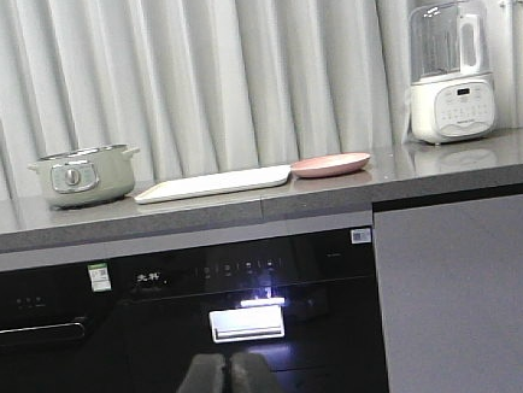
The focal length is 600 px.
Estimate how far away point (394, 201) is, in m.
1.22
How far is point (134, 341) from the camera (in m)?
1.38
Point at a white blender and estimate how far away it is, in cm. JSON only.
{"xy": [452, 87], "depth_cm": 152.5}
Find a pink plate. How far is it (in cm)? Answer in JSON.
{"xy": [327, 165], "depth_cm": 135.4}
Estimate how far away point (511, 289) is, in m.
1.23
